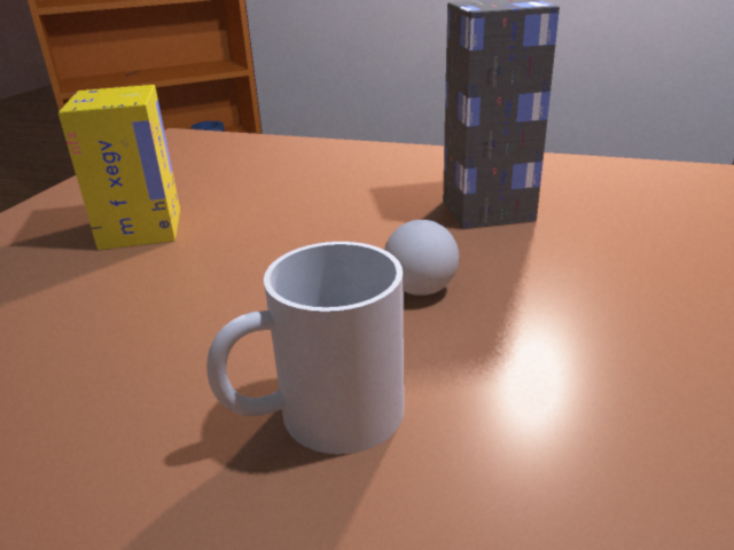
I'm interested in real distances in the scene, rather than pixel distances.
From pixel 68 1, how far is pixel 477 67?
1792 mm

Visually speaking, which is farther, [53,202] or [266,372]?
[53,202]

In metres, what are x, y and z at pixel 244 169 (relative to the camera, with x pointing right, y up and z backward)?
(-0.144, 0.125, -0.734)

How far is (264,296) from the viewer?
482 millimetres

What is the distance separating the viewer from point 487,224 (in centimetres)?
57.1

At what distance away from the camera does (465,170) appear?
21.30 inches

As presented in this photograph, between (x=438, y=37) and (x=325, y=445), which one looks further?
(x=438, y=37)

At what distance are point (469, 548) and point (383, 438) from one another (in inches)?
3.07

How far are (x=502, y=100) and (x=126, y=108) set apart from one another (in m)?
0.310

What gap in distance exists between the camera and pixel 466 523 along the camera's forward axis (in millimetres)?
296

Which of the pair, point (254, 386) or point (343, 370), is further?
point (254, 386)

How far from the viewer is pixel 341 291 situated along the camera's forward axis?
36.5 cm

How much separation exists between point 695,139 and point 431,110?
1.360 ft

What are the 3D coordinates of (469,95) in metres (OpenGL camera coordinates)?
(0.084, 0.147, -0.509)

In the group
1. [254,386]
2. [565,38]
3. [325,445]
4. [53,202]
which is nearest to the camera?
[325,445]

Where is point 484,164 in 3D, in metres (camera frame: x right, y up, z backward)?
(0.102, 0.097, -0.541)

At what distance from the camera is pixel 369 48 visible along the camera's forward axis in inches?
41.09

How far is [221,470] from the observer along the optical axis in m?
0.330

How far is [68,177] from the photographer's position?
2.623 metres

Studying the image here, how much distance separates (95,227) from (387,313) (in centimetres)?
35.6

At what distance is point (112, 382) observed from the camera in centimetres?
39.8

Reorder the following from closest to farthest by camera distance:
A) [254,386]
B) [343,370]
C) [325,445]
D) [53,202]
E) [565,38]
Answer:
[343,370]
[325,445]
[254,386]
[53,202]
[565,38]

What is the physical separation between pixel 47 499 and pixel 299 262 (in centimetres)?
17.8
